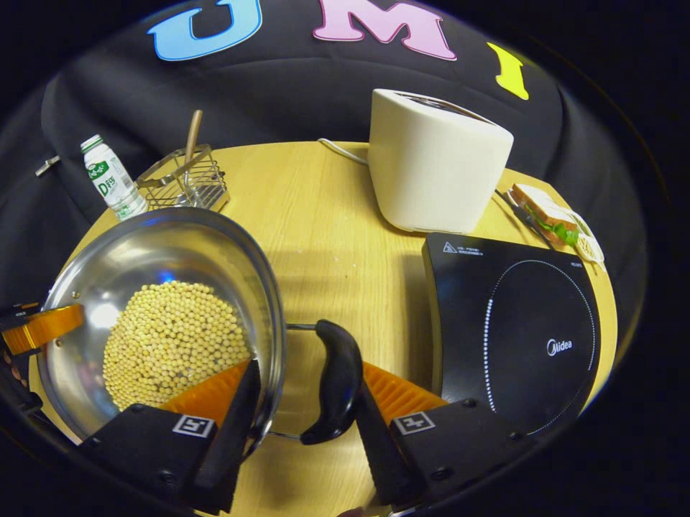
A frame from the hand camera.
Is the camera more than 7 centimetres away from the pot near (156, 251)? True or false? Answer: true
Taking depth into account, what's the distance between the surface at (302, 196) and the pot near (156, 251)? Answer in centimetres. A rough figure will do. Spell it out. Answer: twenty-one centimetres
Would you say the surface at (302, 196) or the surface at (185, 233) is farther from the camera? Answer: the surface at (302, 196)
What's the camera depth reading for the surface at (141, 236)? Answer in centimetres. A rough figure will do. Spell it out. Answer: sixteen centimetres
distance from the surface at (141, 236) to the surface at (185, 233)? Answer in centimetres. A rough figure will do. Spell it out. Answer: five centimetres
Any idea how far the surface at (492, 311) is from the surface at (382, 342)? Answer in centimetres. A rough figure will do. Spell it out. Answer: ten centimetres
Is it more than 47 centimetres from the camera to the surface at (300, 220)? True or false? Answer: false
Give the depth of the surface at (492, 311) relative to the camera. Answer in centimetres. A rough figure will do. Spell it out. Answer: fifteen centimetres
